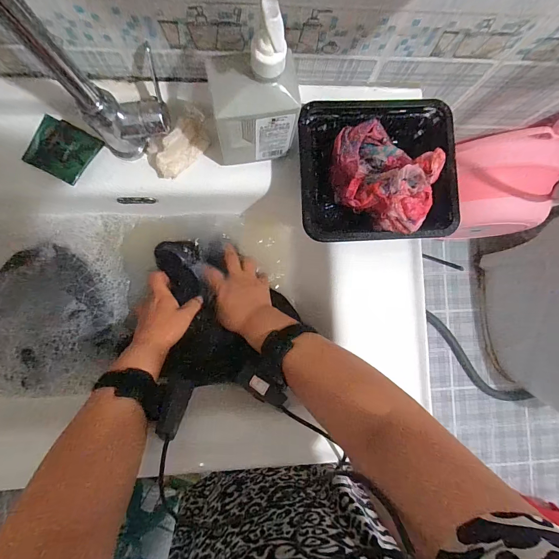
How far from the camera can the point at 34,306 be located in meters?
0.485

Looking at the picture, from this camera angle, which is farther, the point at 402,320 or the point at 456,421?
the point at 456,421

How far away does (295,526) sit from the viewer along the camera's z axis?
0.456m

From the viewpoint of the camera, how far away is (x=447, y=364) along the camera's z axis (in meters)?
1.245

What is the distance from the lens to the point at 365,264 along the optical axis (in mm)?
496

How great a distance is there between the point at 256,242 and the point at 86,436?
0.345m

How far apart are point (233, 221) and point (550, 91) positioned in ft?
1.633

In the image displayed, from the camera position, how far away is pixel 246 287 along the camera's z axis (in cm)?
48.6

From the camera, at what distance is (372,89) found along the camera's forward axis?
1.403 ft

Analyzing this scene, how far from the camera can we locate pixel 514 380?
4.036 feet

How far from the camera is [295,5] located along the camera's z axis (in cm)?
30.9

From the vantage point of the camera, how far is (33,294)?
19.04 inches

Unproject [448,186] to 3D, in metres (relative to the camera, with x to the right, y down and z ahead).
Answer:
(0.213, -0.117, 0.405)

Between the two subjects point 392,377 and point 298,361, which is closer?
point 298,361

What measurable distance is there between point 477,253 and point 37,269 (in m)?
1.402

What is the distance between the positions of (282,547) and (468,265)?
1.267m

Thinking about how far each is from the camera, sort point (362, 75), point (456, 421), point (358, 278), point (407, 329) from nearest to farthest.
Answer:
1. point (362, 75)
2. point (407, 329)
3. point (358, 278)
4. point (456, 421)

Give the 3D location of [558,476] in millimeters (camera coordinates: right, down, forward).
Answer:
(1057, 744, 1214)

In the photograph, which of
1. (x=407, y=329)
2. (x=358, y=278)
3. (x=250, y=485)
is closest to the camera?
(x=407, y=329)

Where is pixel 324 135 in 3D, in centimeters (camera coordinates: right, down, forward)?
(5.9, -19.0, 42.5)

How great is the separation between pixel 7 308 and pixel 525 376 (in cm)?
153.3

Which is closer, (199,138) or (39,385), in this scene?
(199,138)

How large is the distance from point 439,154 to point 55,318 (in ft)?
1.864
